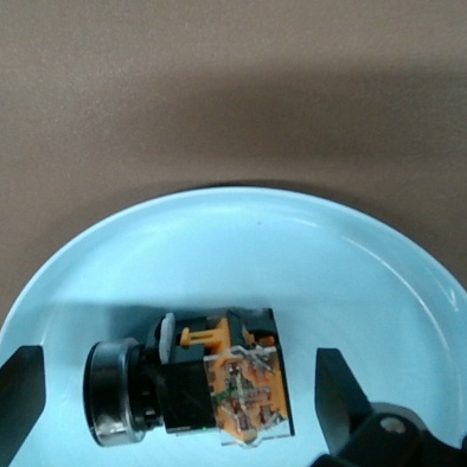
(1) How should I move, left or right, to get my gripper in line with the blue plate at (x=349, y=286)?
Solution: Right.
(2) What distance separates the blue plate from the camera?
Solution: Around 6.4 inches.
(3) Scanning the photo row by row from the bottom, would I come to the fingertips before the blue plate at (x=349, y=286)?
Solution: Yes.
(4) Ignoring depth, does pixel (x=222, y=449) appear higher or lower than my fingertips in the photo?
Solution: Lower.
